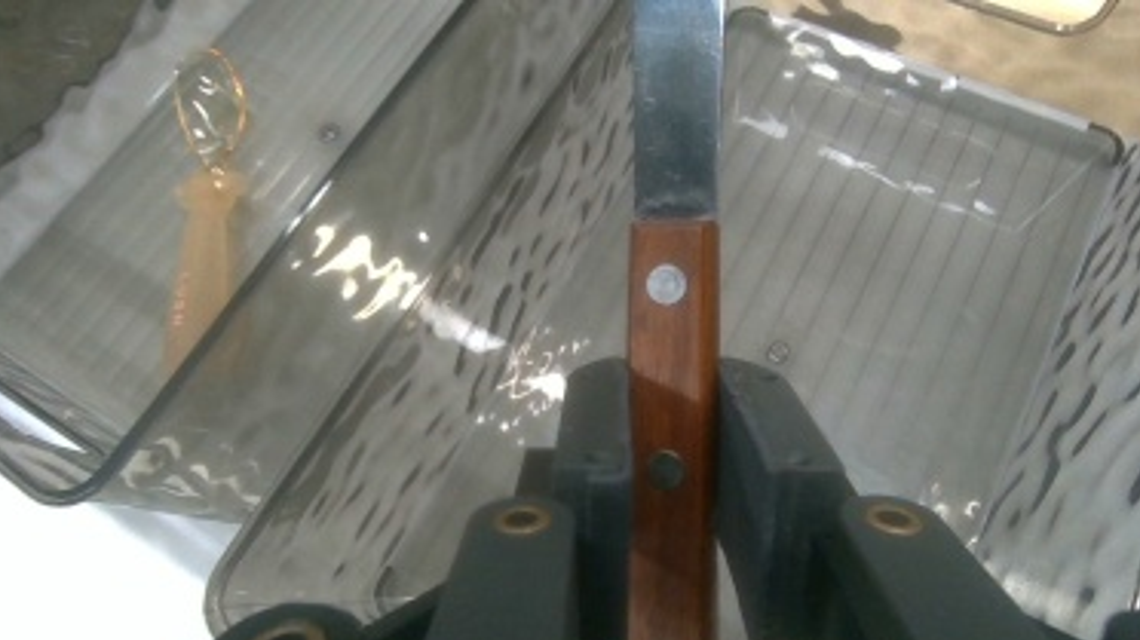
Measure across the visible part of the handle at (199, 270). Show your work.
Physical size ≈ 1.7 cm
Opposite edges: (178, 269), (232, 274)
Size in the image = √((232 − 178)² + (274 − 269)²) = 54 px
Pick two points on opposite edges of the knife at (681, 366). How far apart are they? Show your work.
Physical size ≈ 1.1 cm
Opposite edges: (629, 366), (715, 367)
Size in the image = √((715 − 629)² + (367 − 366)²) = 86 px
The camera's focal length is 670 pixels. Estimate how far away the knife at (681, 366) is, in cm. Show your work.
Depth = focal length × physical size / size in the image = 670 × 1.1 / 86 = 8.6 cm
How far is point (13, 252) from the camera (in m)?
0.243
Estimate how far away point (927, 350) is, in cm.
21.1
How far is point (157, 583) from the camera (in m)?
0.205
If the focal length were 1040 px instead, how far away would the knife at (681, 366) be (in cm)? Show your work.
Depth = focal length × physical size / size in the image = 1040 × 1.1 / 86 = 13.3 cm
